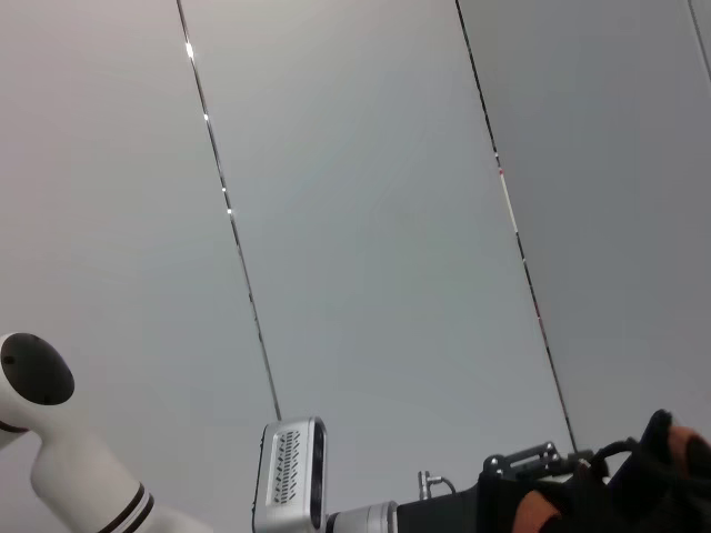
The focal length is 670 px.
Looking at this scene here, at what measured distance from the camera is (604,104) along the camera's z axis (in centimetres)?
78.0

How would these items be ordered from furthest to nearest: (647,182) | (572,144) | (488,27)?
1. (488,27)
2. (572,144)
3. (647,182)

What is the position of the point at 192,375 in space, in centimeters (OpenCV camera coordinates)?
(-21.2, 13.4, 84.0)

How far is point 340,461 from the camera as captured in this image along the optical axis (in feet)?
2.877

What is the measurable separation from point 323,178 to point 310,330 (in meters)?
0.205

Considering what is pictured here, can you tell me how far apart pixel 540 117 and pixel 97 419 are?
0.673 meters

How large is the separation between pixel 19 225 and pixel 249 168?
0.282 metres

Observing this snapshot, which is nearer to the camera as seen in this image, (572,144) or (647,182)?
(647,182)

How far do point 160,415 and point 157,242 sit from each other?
0.701 feet

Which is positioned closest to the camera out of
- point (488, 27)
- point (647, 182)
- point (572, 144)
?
point (647, 182)

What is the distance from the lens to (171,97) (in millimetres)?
864

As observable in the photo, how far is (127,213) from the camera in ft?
2.752

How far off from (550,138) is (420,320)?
295mm

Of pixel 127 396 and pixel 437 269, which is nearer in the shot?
pixel 127 396

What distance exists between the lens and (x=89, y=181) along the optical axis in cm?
83.1

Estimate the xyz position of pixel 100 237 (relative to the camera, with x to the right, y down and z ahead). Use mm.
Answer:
(-321, -38, 828)

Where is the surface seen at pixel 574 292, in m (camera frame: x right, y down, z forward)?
(0.278, 0.032, 0.887)

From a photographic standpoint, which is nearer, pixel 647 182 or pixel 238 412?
pixel 647 182

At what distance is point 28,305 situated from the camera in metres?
0.802

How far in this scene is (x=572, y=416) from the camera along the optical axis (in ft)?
3.108

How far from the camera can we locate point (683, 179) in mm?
699

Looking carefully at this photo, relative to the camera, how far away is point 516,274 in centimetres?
96.2

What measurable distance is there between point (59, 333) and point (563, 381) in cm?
66.3
